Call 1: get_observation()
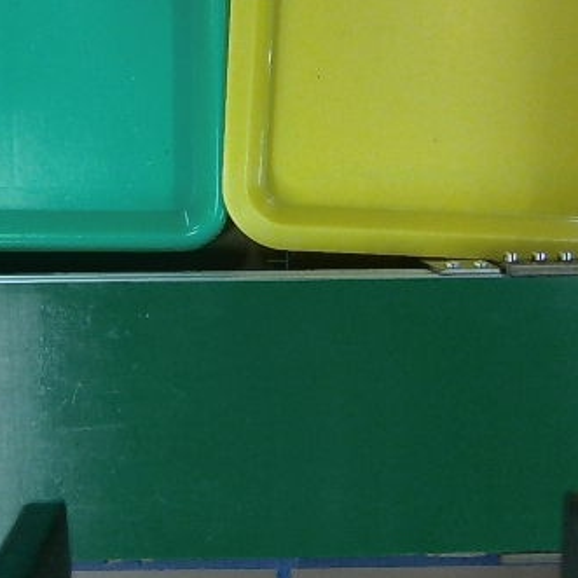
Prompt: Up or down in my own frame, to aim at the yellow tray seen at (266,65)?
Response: Move up in the image.

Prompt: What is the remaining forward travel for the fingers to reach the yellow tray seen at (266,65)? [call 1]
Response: That'd be 318mm.

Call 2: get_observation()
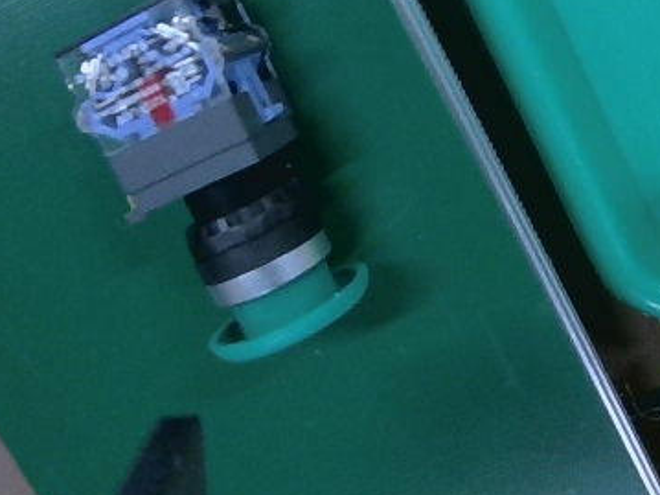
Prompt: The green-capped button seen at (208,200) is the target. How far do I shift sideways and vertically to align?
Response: 52mm left and 39mm up should do it.

